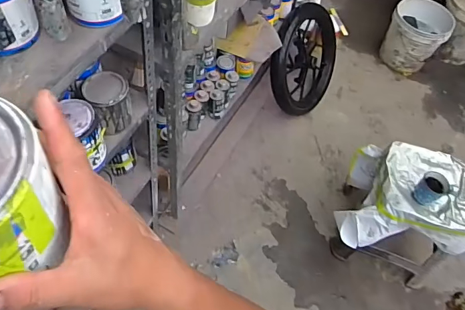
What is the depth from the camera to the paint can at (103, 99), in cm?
90.8
